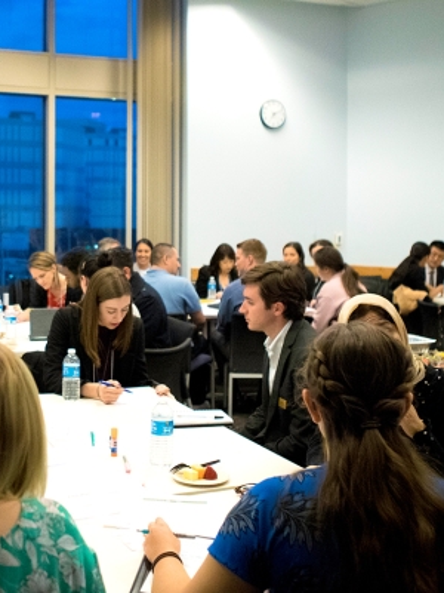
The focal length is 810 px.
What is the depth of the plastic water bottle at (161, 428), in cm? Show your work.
Opposite edges: (163, 396), (160, 468)
Actual span ≈ 25.4 cm
Span in pixels = sqrt((163 - 160)^2 + (468 - 396)^2) = 72 px
Distance from the camera = focal length * actual span / span in pixels = 810 * 25.4 / 72 = 285.8 cm
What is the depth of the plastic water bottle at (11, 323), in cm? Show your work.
Opposite edges: (10, 306), (10, 341)
Actual span ≈ 25.4 cm
Span in pixels = 341 - 306 = 35 px
Distance from the camera = focal length * actual span / span in pixels = 810 * 25.4 / 35 = 587.8 cm
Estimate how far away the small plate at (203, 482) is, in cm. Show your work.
Opposite edges: (171, 475), (229, 480)
Actual span ≈ 18.9 cm
Span in pixels = sqrt((229 - 171)^2 + (480 - 475)^2) = 58 px
Distance from the camera = focal length * actual span / span in pixels = 810 * 18.9 / 58 = 263.9 cm
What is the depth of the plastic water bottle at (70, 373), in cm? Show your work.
Opposite edges: (71, 347), (71, 399)
Actual span ≈ 25.3 cm
Span in pixels = 399 - 347 = 52 px
Distance from the camera = focal length * actual span / span in pixels = 810 * 25.3 / 52 = 394.1 cm
